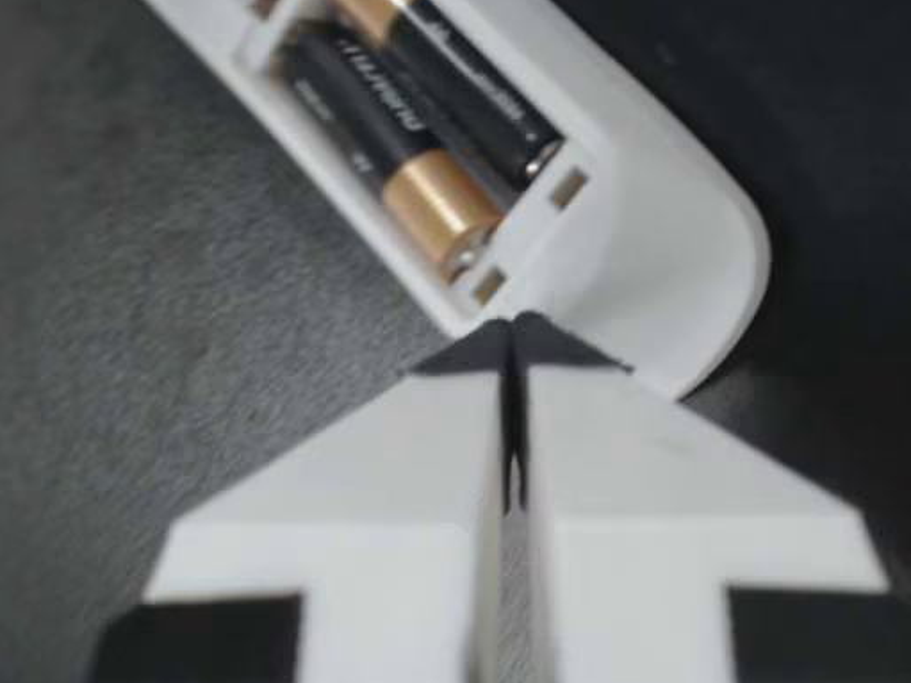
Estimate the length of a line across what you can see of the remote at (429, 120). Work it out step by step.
Actual size ≈ 4.6 cm
Endpoints: (339, 207), (551, 4)
Apparent size = √((551 - 339)² + (207 - 4)²) = 294 px
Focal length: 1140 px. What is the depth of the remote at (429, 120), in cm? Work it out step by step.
Depth = focal length · actual size / apparent size = 1140 · 4.6 / 294 = 17.8 cm
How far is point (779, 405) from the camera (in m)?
0.176
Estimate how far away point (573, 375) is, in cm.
10.1
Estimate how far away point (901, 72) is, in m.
0.160
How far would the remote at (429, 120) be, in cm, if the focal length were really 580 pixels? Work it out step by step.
Depth = focal length · actual size / apparent size = 580 · 4.6 / 294 = 9.1 cm
